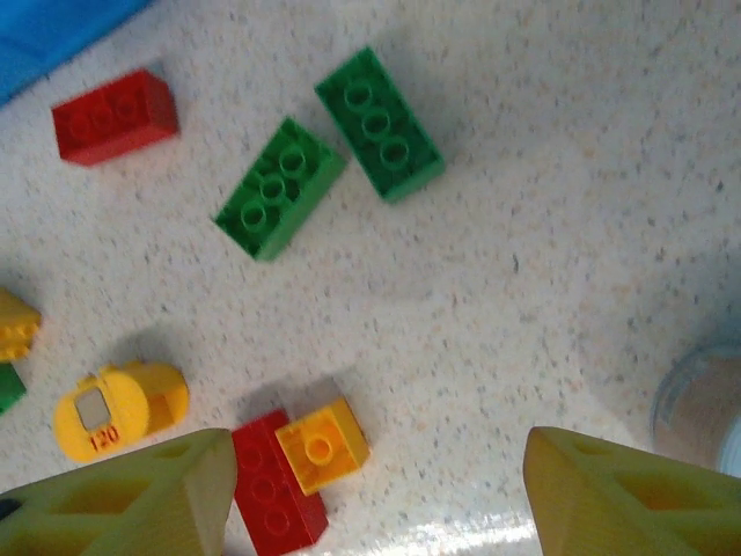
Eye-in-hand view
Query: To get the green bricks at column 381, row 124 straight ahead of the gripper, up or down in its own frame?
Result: up
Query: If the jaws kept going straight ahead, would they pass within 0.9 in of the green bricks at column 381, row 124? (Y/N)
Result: N
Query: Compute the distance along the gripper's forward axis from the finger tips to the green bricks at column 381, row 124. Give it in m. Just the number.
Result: 0.147
